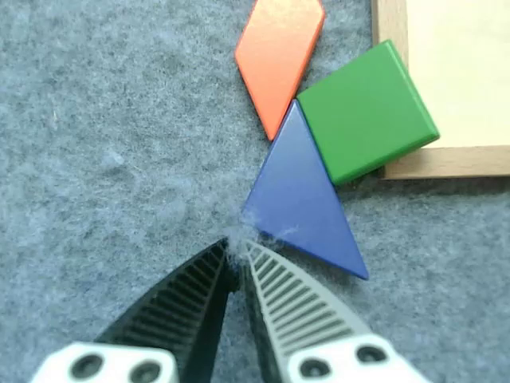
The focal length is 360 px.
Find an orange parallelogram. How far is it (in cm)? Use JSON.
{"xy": [278, 56], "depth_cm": 12.6}
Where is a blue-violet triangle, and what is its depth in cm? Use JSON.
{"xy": [301, 199], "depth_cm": 12.0}
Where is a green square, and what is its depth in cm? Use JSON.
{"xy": [367, 111], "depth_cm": 11.5}
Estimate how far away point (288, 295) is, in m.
0.095
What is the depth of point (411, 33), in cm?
12.8
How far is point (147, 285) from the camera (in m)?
0.134
